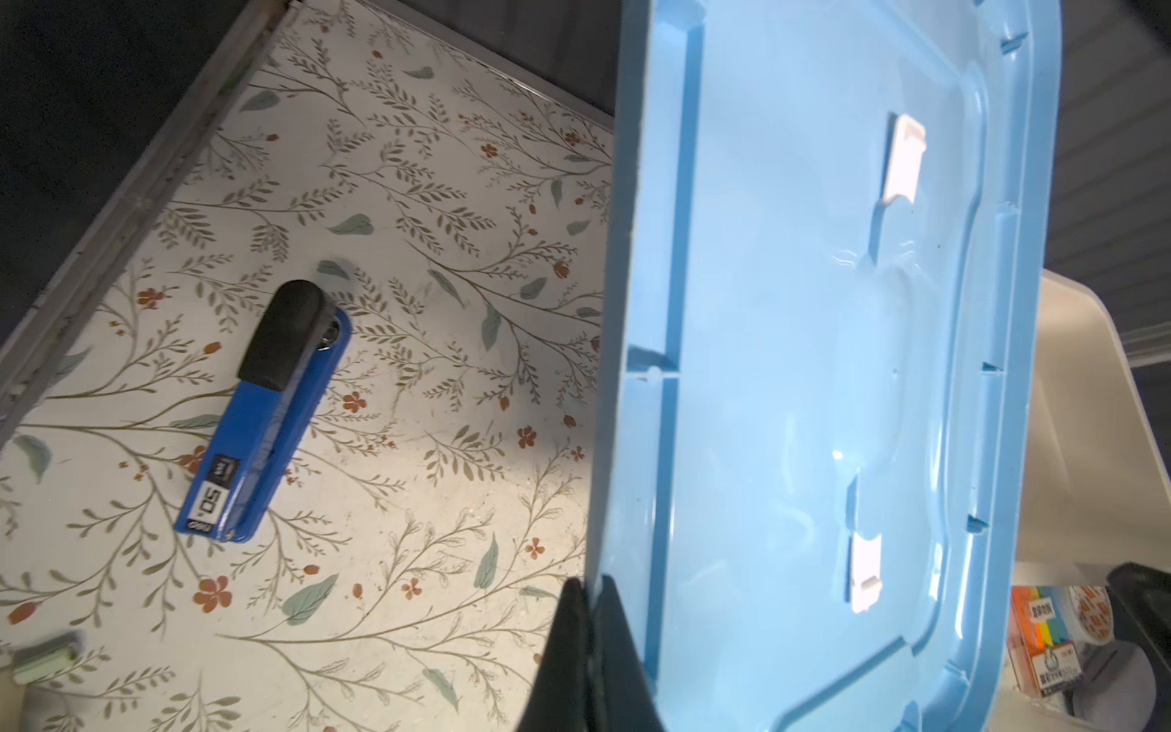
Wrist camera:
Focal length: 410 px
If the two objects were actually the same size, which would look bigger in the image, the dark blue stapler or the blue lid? the blue lid
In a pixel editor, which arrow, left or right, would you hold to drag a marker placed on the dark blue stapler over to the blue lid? right
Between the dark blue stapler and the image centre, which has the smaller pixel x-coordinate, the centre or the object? the object
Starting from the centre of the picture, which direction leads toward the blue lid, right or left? right
